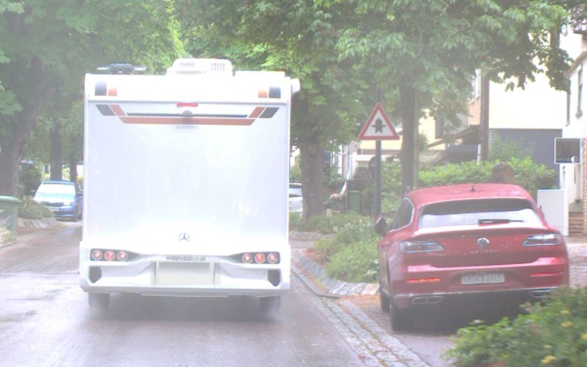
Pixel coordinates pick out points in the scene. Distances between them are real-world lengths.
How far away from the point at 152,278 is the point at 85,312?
172 cm

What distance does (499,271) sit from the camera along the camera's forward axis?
19726 millimetres

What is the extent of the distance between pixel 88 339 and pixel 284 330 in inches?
97.3

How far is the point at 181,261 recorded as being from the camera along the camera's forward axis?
20.8m

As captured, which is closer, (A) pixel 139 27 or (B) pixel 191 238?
(B) pixel 191 238

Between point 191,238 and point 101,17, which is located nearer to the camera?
point 191,238

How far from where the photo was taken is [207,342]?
20932mm

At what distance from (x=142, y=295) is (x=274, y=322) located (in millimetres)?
1415

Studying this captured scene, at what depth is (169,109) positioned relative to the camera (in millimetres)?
20879

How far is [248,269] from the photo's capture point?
68.4ft

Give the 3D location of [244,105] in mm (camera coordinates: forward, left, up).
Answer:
(20942, 513, 804)

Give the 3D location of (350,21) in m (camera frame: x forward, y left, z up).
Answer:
(32.18, -0.91, 2.57)

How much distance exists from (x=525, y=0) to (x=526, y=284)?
14.3 metres

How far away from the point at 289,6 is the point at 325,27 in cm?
77

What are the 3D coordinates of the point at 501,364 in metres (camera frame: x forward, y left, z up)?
(14.53, -1.50, -1.29)

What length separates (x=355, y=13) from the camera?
31.7 m

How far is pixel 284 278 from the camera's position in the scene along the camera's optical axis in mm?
20921

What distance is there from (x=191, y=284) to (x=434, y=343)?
2.99 m

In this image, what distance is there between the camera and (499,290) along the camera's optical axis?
1974 centimetres

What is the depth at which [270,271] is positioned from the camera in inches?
819
